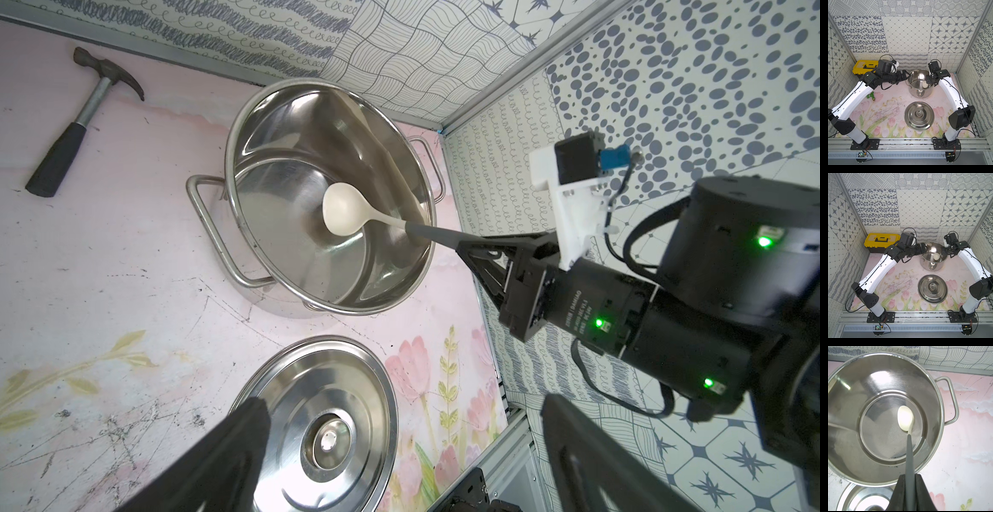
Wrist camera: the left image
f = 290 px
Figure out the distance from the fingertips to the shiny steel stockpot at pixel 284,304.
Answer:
14 inches
